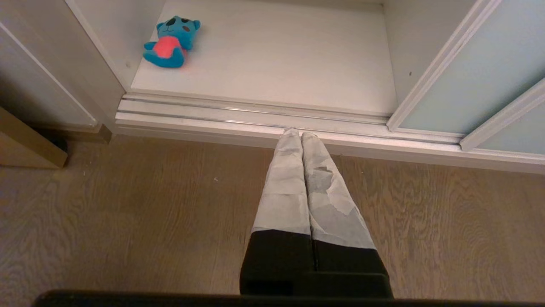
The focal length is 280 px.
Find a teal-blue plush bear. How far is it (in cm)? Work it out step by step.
Pixel: (176, 30)
Edges: (157, 65), (184, 18)
Apparent span = sqrt((184 - 157)^2 + (65 - 18)^2) = 54 px
True span ≈ 15.3 cm
Depth = focal length * true span / apparent span = 280 * 15.3 / 54 = 79.3 cm
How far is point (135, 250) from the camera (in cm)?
65.1
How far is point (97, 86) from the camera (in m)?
0.65
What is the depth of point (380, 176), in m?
0.77
